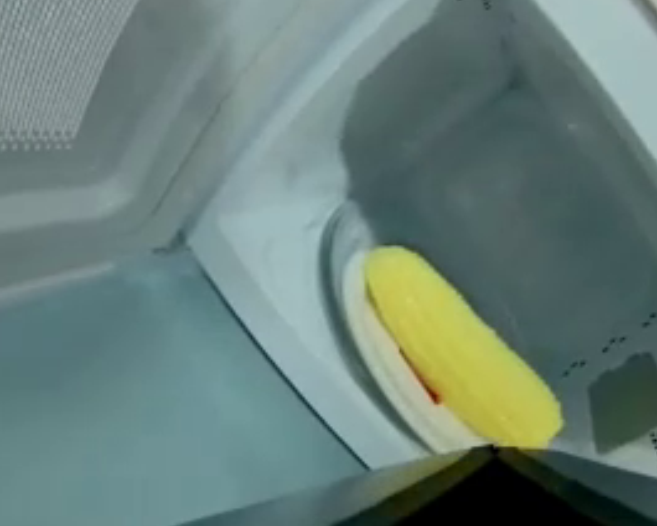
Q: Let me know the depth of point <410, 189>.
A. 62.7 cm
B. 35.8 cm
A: B
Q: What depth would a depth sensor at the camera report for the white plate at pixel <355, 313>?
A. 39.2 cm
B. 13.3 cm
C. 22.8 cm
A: C
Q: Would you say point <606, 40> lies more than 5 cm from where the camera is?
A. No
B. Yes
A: B
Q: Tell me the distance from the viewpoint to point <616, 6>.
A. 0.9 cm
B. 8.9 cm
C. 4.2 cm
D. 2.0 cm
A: B
